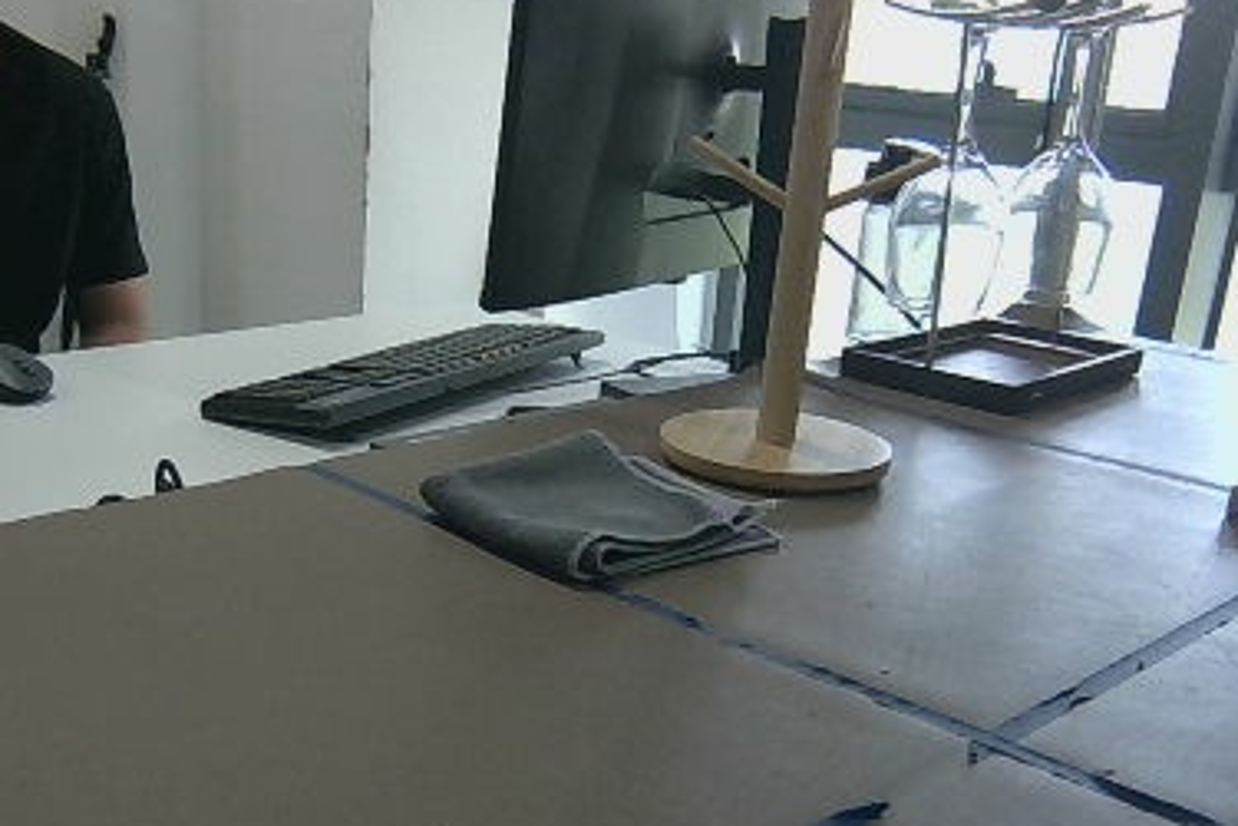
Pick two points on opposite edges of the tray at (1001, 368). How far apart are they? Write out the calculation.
Real size ~ 17.6 cm
Edges: (869, 343), (1116, 386)
Size in pixels = sqrt((1116 - 869)**2 + (386 - 343)**2) = 251 px
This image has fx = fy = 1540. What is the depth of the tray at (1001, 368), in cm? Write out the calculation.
Depth = focal length * real size / size in pixels = 1540 * 17.6 / 251 = 108.0 cm
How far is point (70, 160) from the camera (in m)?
1.709
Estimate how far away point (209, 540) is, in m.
0.704
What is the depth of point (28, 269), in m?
1.688
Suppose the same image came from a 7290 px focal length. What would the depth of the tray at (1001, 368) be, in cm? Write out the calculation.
Depth = focal length * real size / size in pixels = 7290 * 17.6 / 251 = 511.2 cm
